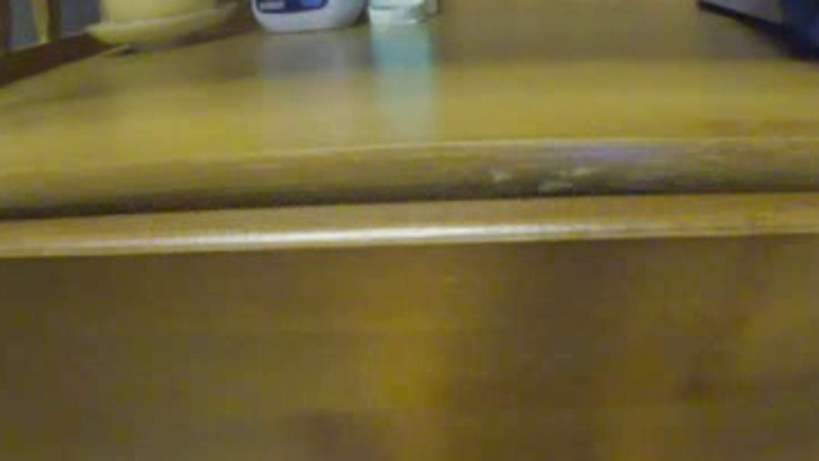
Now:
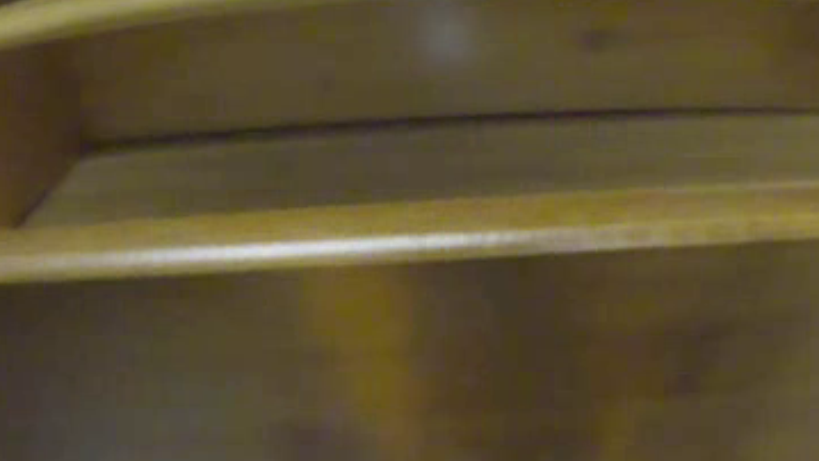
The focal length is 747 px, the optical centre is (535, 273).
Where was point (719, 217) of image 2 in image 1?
moved
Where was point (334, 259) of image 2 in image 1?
moved
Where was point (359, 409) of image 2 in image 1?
moved
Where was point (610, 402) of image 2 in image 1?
moved
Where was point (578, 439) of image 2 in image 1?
moved
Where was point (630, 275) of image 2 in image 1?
moved
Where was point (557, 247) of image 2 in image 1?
moved
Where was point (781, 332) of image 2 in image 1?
moved
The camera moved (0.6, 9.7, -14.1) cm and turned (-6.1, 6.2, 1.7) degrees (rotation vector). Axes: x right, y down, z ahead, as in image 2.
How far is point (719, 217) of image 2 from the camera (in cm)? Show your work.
Same point in image 1: it moved, so can't triangulate
Depth by eye ≈ 11.9 cm
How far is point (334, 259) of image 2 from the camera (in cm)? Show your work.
Same point in image 1: it moved, so can't triangulate
Depth by eye ≈ 11.3 cm
